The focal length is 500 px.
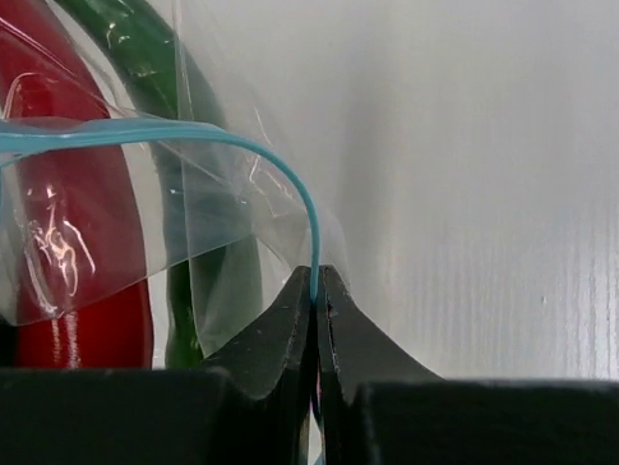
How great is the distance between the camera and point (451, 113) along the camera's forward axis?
0.802 feet

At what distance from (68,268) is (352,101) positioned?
17.9 cm

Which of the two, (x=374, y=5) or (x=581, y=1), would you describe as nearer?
(x=581, y=1)

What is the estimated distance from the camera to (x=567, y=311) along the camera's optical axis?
0.738ft

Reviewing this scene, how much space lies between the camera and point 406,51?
0.252 metres

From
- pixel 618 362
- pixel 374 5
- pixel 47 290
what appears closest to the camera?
pixel 47 290

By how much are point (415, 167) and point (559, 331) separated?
0.102 meters

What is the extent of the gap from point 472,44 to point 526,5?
31 millimetres

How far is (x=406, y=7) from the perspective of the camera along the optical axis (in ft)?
0.831

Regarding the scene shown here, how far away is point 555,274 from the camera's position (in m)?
0.227

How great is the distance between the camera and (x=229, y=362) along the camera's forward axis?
82 mm

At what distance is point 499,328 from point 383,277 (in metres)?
0.060

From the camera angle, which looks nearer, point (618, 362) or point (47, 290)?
point (47, 290)

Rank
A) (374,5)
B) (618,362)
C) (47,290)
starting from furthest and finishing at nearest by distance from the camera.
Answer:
(374,5) → (618,362) → (47,290)

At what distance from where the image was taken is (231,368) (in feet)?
0.260

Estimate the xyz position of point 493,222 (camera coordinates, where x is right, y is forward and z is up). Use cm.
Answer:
(8.8, 23.6, 0.5)

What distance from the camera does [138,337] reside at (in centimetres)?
12.9

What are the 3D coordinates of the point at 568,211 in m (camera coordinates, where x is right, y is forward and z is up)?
(0.120, 0.226, 0.010)

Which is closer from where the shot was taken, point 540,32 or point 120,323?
point 120,323

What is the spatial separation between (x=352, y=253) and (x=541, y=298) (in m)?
0.092

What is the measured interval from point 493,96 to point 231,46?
0.148 metres

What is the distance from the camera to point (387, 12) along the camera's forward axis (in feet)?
0.841

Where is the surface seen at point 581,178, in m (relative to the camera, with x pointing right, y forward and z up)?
(0.126, 0.225, 0.025)
